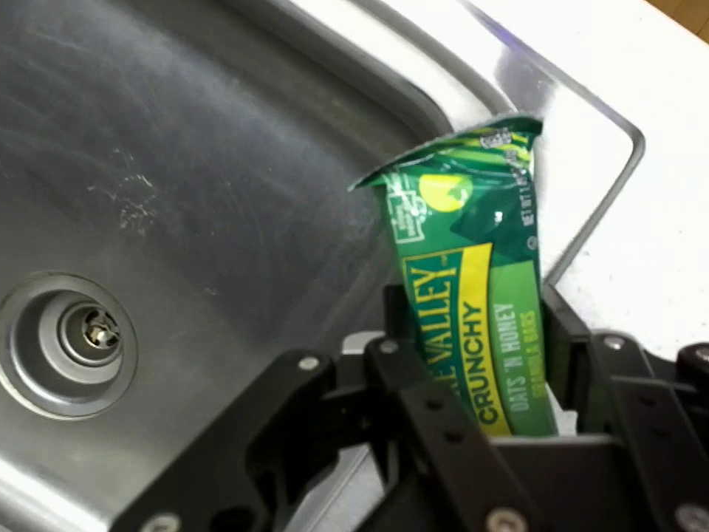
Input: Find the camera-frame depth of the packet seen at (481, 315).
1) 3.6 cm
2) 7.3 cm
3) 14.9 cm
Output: 3
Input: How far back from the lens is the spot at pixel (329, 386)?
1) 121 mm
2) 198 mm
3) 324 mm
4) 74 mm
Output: 1
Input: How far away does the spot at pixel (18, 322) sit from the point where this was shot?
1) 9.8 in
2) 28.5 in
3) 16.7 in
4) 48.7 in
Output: 3
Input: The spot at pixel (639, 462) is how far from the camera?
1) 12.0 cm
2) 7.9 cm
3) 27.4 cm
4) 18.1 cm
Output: 2
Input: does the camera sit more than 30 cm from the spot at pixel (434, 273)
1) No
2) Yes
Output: 1
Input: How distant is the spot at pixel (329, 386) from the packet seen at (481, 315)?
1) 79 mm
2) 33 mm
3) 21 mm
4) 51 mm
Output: 4
